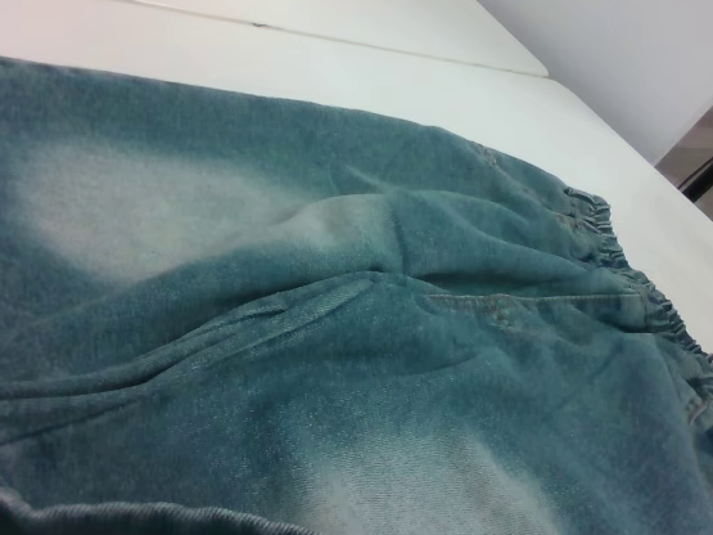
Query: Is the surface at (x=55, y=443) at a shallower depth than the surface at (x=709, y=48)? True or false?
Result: true
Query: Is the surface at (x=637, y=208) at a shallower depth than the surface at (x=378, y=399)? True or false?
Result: false
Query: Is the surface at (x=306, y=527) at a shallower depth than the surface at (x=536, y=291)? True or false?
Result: true
